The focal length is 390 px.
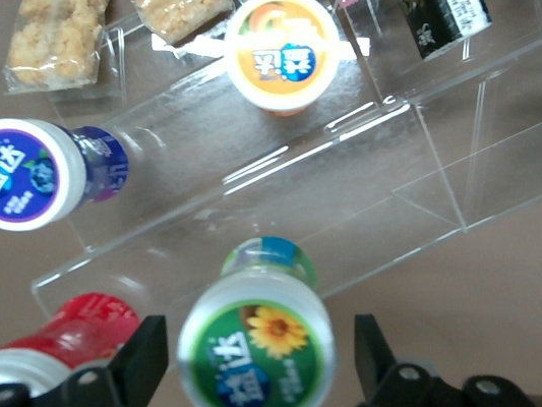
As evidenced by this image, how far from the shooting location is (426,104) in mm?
341

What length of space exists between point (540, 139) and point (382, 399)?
34.7cm

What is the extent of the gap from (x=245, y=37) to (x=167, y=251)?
0.403ft

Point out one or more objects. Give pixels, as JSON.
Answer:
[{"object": "acrylic rack", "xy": [365, 170]}]

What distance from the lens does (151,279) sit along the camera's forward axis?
8.98 inches

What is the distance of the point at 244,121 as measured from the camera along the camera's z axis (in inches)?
13.77

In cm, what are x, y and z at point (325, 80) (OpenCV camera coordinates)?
(2.6, -5.7, 18.1)

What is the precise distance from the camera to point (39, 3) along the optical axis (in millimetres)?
315

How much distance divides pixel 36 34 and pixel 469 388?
35.8 cm

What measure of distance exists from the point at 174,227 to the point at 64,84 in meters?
0.17

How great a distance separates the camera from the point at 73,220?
14.55 inches

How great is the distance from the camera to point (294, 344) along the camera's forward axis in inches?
5.23

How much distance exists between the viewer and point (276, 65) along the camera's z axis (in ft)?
0.59

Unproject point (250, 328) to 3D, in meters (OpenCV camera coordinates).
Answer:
(-0.007, 0.041, 0.132)

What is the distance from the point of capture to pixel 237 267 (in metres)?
0.17

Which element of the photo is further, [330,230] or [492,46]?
[492,46]

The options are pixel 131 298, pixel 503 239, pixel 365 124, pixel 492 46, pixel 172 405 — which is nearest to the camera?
pixel 365 124

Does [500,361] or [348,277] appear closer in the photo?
[348,277]
